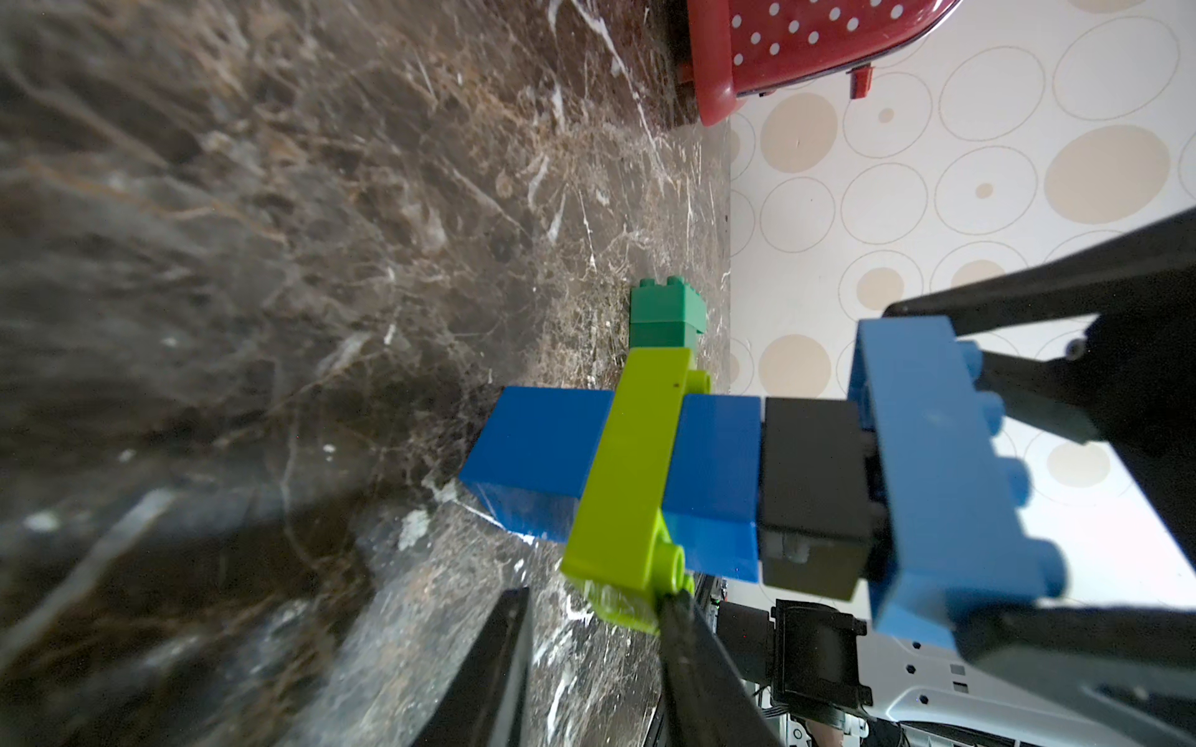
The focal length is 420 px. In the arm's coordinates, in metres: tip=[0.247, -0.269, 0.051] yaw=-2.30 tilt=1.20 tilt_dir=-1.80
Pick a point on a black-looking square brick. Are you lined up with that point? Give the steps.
Black-looking square brick: pixel (816, 490)
Where the gripper would land, going straight down: (592, 610)
Gap right in the image ≈ 0.009 m
Gap up in the image ≈ 0.028 m
Image right, in the arm's axes = (cos(yaw), sin(yaw)) = (cos(-2.30), sin(-2.30)) = (-0.666, -0.746)
Image up, in the arm's axes = (-sin(yaw), cos(yaw)) = (0.746, -0.666)
Move = gap right × image right + gap up × image up = 0.009 × (-0.666, -0.746) + 0.028 × (0.746, -0.666) = (0.015, -0.025) m
New position = tip + move = (0.247, -0.269) + (0.015, -0.025) = (0.262, -0.294) m
Distance to move = √(0.015² + (-0.025)²) = 0.029 m
Lined up (within 0.02 m)? 0.029 ≥ 0.02, so no
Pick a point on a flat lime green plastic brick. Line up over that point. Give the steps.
Flat lime green plastic brick: pixel (632, 471)
Where the gripper would land, going straight down: (592, 610)
Gap right in the image ≈ 0.007 m
Gap up in the image ≈ 0.029 m
Image right, in the arm's axes = (cos(yaw), sin(yaw)) = (cos(-2.30), sin(-2.30)) = (-0.666, -0.746)
Image up, in the arm's axes = (-sin(yaw), cos(yaw)) = (0.746, -0.666)
Move = gap right × image right + gap up × image up = 0.007 × (-0.666, -0.746) + 0.029 × (0.746, -0.666) = (0.017, -0.025) m
New position = tip + move = (0.247, -0.269) + (0.017, -0.025) = (0.264, -0.294) m
Distance to move = √(0.017² + (-0.025)²) = 0.030 m
Already lined up (within 0.02 m)? 0.030 ≥ 0.02, so no
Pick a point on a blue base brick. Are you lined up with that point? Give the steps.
Blue base brick: pixel (536, 452)
Where the gripper would land, going straight down: (592, 610)
Gap right in the image ≈ 0.010 m (as if seen from straight overhead; perspective puts the point's pixel left of the landing spot)
Gap up in the image ≈ 0.031 m
Image right, in the arm's axes = (cos(yaw), sin(yaw)) = (cos(-2.30), sin(-2.30)) = (-0.666, -0.746)
Image up, in the arm's axes = (-sin(yaw), cos(yaw)) = (0.746, -0.666)
Move = gap right × image right + gap up × image up = 0.010 × (-0.666, -0.746) + 0.031 × (0.746, -0.666) = (0.016, -0.028) m
New position = tip + move = (0.247, -0.269) + (0.016, -0.028) = (0.263, -0.297) m
Distance to move = √(0.016² + (-0.028)²) = 0.032 m
Lined up (within 0.02 m)? 0.032 ≥ 0.02, so no
